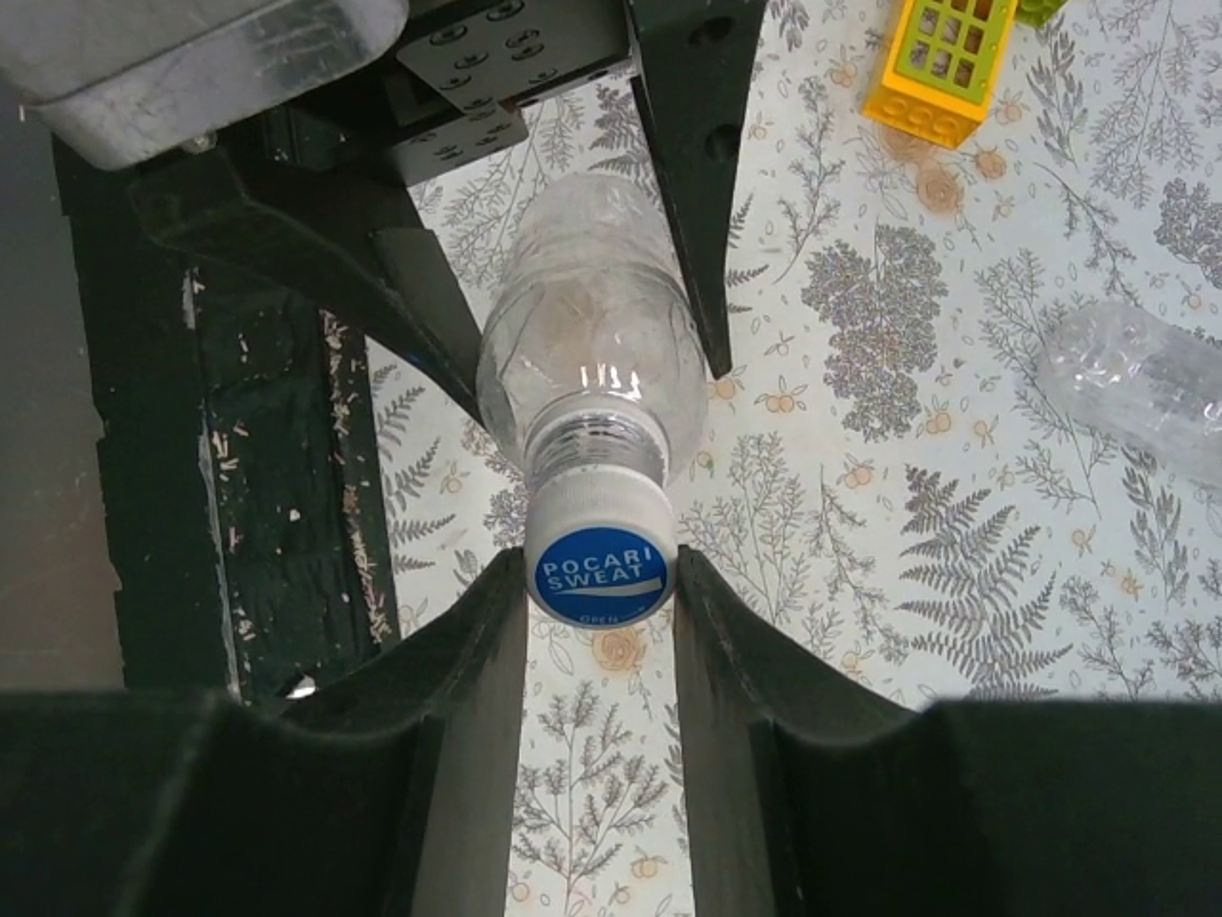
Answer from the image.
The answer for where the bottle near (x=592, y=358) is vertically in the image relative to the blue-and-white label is up.
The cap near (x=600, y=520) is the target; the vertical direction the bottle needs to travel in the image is down.
